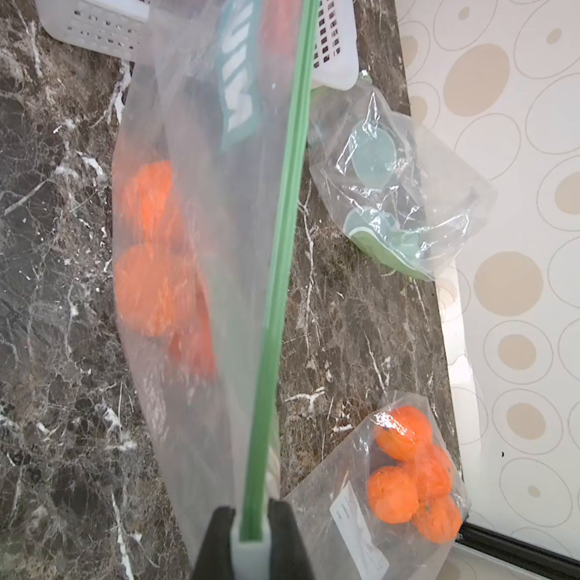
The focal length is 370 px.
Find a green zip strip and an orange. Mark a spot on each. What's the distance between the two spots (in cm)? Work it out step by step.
Green zip strip: pixel (265, 414), depth ≈ 8.1 cm
Orange: pixel (390, 485), depth ≈ 48.7 cm
Offset in the image plane ≈ 26.3 cm
Depth offset = 48.7 - 8.1 = 40.6 cm
Distance = √(offset in the image plane² + depth offset²) = √(26.3² + 40.6²) = 48.4 cm
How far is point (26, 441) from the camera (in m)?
0.296
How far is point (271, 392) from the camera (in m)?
0.084
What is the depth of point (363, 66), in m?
0.615
